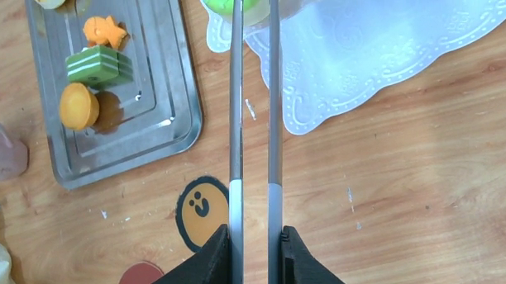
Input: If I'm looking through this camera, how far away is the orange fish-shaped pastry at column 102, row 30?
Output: Around 45.8 centimeters.
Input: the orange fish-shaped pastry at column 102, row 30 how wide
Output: Something like 3.5 centimeters.
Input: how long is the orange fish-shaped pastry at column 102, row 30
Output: 6.0 centimeters.
